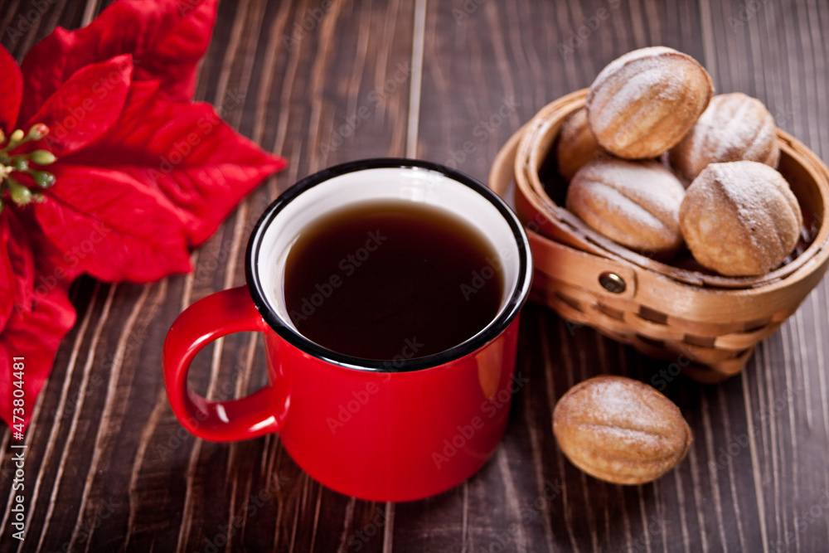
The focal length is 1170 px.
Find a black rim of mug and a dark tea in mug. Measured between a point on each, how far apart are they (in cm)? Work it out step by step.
Black rim of mug: pixel (389, 364), depth: about 32.4 cm
Dark tea in mug: pixel (391, 280), depth: about 36.9 cm
Gap across the image: about 2.3 cm
Depth gap = 36.9 - 32.4 = 4.5 cm
Distance = sqrt(gap across the image^2 + depth gap^2) = sqrt(2.3^2 + 4.5^2) = 5.1 cm
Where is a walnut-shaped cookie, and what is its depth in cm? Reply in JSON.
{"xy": [647, 101], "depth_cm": 38.0}
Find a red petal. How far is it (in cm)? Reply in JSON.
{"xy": [183, 157], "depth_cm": 43.0}
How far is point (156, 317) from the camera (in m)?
0.426
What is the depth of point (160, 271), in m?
0.430
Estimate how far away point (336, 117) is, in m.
0.495
